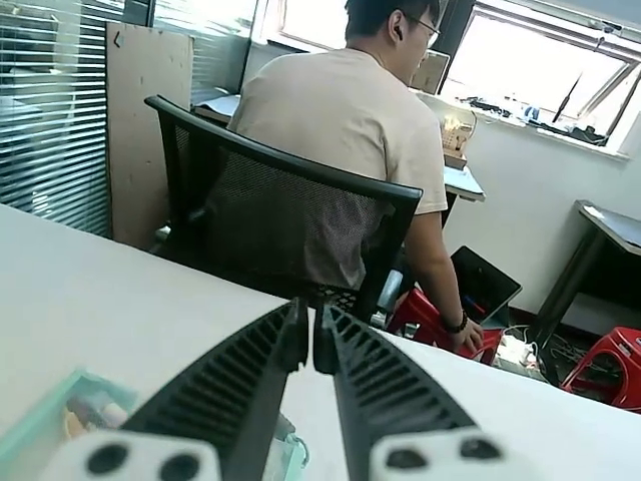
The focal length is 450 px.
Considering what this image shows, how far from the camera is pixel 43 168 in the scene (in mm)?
1121

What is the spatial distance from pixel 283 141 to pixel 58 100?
0.614 meters

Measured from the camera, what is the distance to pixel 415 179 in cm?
93.7

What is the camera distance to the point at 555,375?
7.243 feet

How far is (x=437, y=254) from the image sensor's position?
1064 mm

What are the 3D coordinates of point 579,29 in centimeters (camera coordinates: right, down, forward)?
(122.6, -104.6, 223.8)

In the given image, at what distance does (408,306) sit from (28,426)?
1227 millimetres

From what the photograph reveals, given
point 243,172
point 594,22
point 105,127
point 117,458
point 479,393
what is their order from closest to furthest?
point 117,458, point 479,393, point 243,172, point 105,127, point 594,22

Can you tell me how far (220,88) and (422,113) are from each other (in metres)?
1.580

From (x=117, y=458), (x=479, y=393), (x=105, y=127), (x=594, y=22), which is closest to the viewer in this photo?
(x=117, y=458)

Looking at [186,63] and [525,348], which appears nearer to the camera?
[186,63]

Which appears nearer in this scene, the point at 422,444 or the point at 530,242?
the point at 422,444

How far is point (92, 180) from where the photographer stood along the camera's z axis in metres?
1.332

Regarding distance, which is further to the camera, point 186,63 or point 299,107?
point 186,63

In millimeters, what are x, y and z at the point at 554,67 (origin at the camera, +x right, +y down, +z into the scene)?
(1149, -894, 2341)

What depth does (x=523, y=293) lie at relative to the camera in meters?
2.677

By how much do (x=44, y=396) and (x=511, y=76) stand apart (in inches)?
100.20

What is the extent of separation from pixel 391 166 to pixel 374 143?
0.194 feet

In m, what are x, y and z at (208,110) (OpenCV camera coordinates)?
(-0.496, -0.526, 1.829)

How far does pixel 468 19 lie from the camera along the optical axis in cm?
231.8

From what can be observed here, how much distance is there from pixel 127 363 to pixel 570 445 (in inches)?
20.19

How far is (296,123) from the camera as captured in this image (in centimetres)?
91.8

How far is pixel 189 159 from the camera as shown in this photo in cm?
85.8
